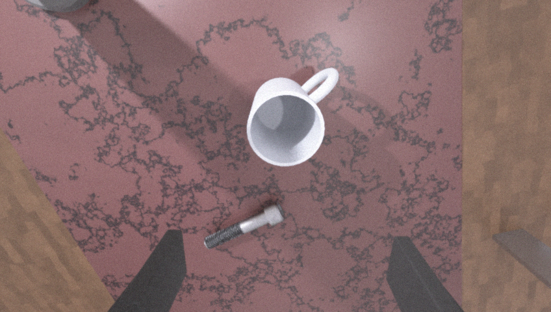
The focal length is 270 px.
line length the bolt at (x=247, y=225) to the spot at (x=483, y=253)	177.0 cm
front-most of the bolt at (x=247, y=225), the spot at (x=240, y=79)	the spot at (x=240, y=79)
distance between the spot at (x=240, y=79) and the spot at (x=64, y=129)	23.8 cm
deeper object, the mug at (x=288, y=119) vs the spot at (x=147, y=241)	the spot at (x=147, y=241)
